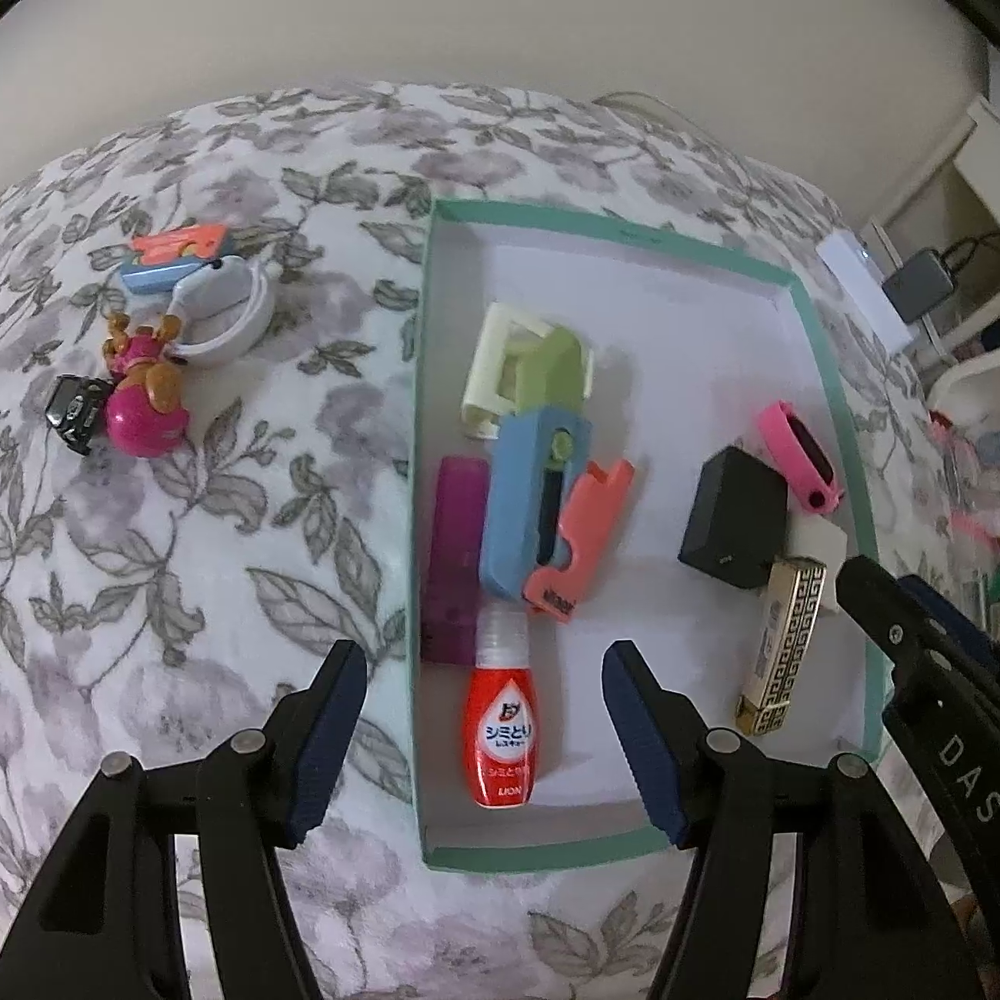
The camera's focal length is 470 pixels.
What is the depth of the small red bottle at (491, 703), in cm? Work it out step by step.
True size ~ 2.5 cm
Endpoints: (466, 703), (536, 703)
Size in the image = 536 - 466 = 70 px
Depth = focal length * true size / size in the image = 470 * 2.5 / 70 = 16.8 cm
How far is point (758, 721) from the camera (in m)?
0.166
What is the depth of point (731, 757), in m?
0.067
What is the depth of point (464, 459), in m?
0.187
